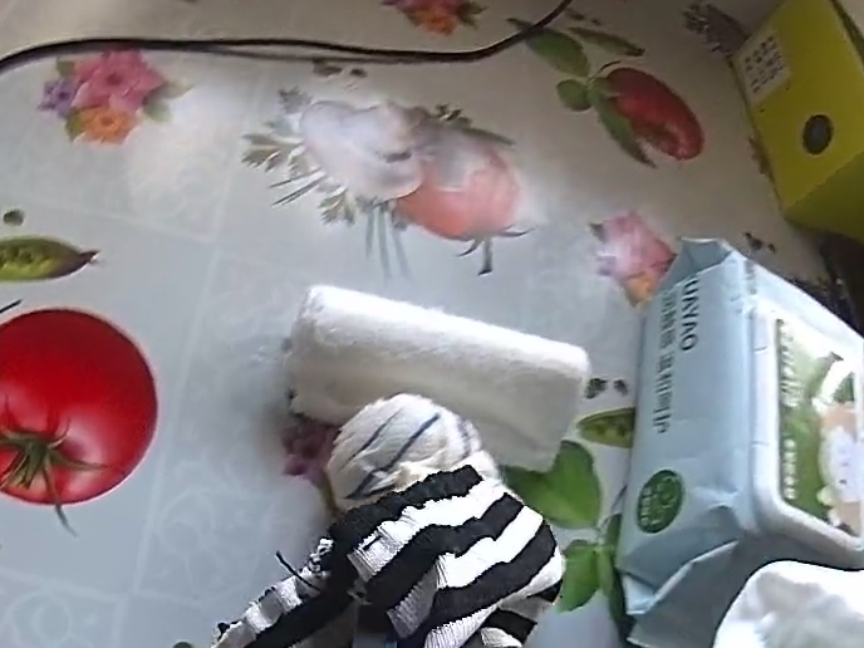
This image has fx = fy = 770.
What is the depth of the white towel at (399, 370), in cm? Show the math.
Physical span ≈ 10.3 cm
Endpoints: (290, 344), (576, 412)
Span in pixels = √((576 - 290)² + (412 - 344)²) = 294 px
Depth = focal length · physical span / span in pixels = 770 · 10.3 / 294 = 27.0 cm
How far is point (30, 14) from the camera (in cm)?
26.9
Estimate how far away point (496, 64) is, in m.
0.366
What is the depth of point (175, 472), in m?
0.240
